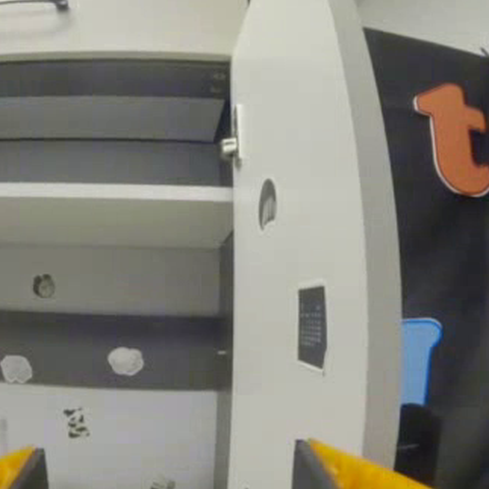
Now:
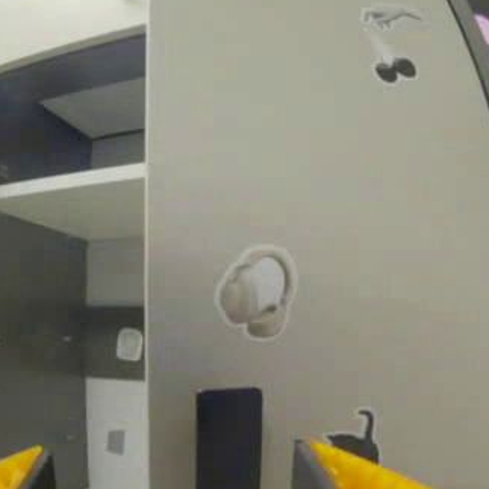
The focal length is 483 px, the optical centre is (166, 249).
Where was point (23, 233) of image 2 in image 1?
out of view
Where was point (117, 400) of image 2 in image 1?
out of view
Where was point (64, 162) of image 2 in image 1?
out of view
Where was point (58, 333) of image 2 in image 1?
out of view
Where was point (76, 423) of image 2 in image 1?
out of view
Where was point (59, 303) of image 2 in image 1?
out of view
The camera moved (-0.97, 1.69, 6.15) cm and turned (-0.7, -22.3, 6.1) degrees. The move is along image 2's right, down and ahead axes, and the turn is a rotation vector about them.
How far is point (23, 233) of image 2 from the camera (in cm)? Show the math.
In image 1: out of view, so can't triangulate
Depth by eye ≈ 55.1 cm
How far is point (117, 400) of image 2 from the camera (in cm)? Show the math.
In image 1: out of view, so can't triangulate
Depth by eye ≈ 68.2 cm
